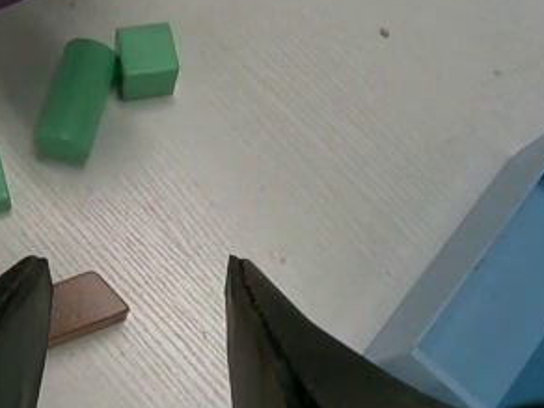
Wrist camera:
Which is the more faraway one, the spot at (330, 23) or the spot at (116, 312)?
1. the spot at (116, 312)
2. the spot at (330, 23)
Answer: 2. the spot at (330, 23)
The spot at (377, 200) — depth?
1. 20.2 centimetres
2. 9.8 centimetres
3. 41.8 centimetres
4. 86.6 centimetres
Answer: 3. 41.8 centimetres
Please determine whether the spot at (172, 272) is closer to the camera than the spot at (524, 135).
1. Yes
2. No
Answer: 1. Yes
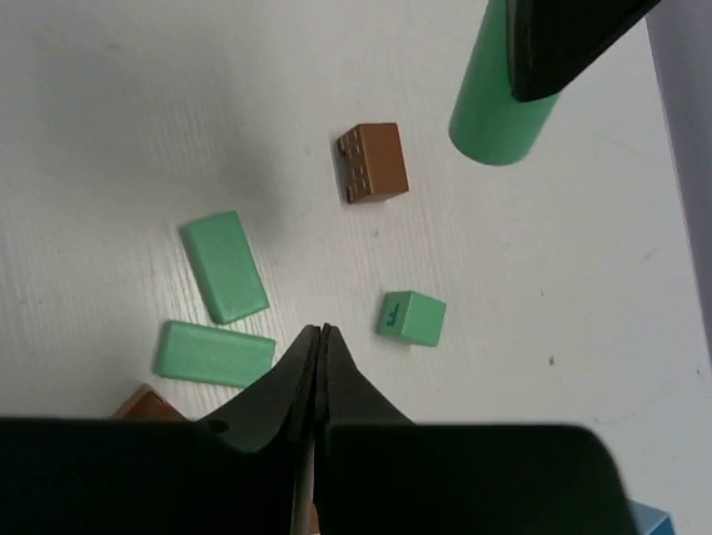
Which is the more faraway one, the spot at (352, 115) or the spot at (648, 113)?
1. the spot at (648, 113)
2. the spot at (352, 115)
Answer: 1. the spot at (648, 113)
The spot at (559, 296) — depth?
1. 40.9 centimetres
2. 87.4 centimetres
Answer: 1. 40.9 centimetres
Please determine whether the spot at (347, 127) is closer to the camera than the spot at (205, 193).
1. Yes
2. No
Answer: 2. No
